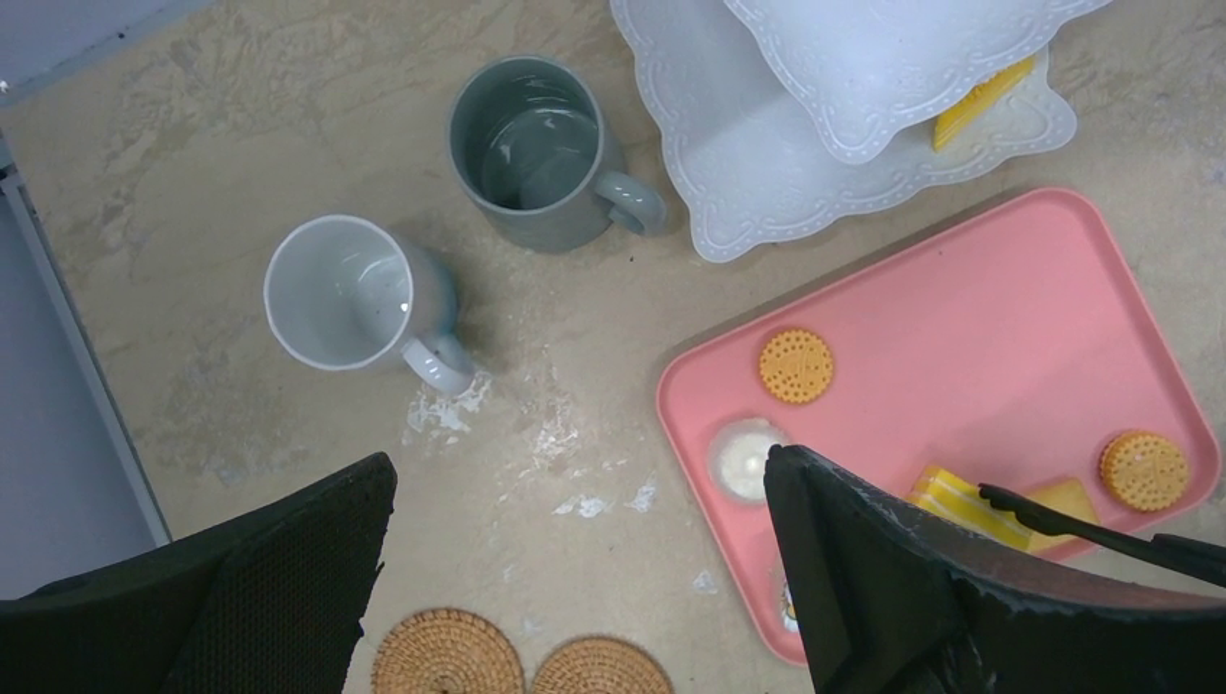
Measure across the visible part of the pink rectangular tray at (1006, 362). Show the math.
Real size ~ 30.8 cm
Opposite edges: (714, 533), (1156, 328)
Size in the image = sqrt((1156 - 714)**2 + (533 - 328)**2) = 487 px
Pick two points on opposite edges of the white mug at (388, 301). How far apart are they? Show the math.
Real size ~ 11.1 cm
Opposite edges: (265, 278), (456, 315)
Size in the image = sqrt((456 - 265)**2 + (315 - 278)**2) = 195 px
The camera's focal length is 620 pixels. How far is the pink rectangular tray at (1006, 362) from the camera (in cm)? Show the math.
Distance = focal length * real size / size in the image = 620 * 30.8 / 487 = 39.2 cm
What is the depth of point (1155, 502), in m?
0.38
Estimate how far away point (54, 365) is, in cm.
46.4
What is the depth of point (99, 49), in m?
0.46
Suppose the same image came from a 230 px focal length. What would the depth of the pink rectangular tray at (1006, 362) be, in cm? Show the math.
Distance = focal length * real size / size in the image = 230 * 30.8 / 487 = 14.5 cm
